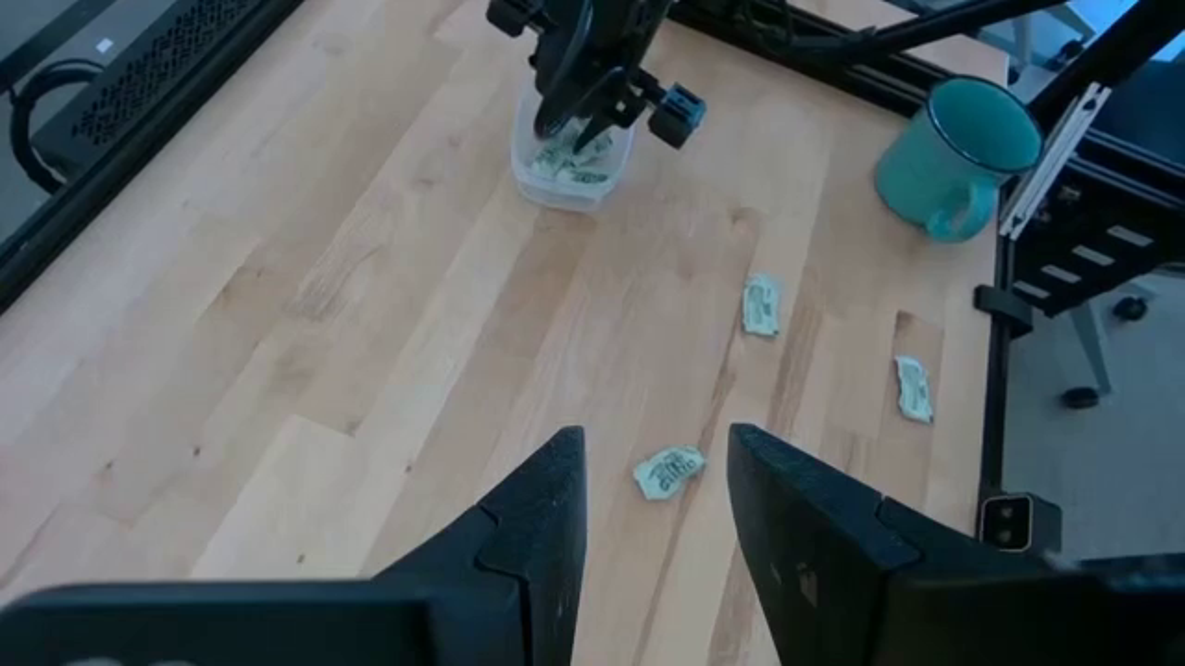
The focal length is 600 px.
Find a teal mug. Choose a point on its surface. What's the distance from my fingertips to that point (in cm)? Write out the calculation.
Where the fingertips would meet: pixel (652, 444), depth ≈ 11.0 cm
Teal mug: pixel (969, 145), depth ≈ 55.0 cm
Forward = object depth - fingertip depth = 55.0 - 11.0 = 44.0 cm
Right of the fingertips ≈ 33.4 cm
Down from the fingertips ≈ -19.9 cm
Straight-line distance = √(forward² + right² + down²) = √(44.0² + 33.4² + (-19.9)²) = 58.7 cm
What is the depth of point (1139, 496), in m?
1.447
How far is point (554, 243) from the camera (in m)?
0.504
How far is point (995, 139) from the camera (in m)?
0.541
